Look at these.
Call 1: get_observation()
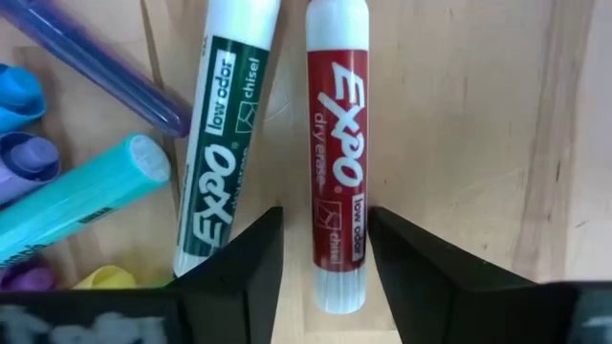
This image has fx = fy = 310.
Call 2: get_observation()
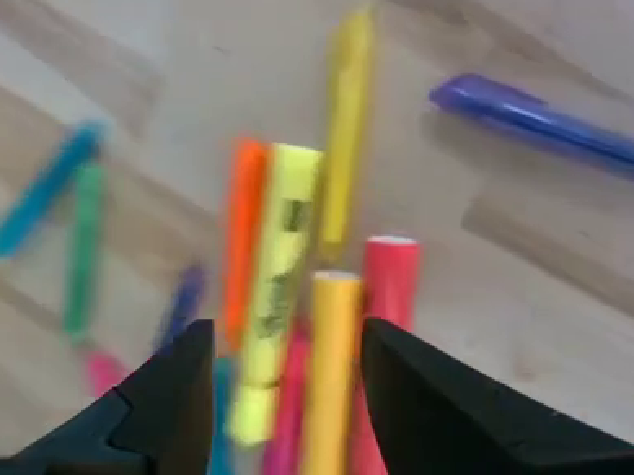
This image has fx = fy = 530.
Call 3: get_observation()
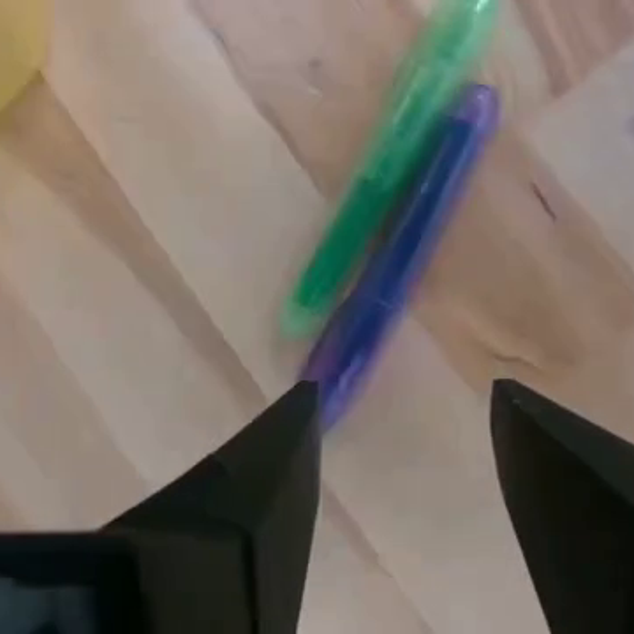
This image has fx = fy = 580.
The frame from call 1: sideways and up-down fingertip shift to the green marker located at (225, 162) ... 3.3 cm left, then 2.6 cm up
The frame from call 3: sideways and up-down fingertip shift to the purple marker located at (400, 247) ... 0.1 cm left, then 2.4 cm up
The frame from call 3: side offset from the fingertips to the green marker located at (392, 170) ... 0.3 cm left
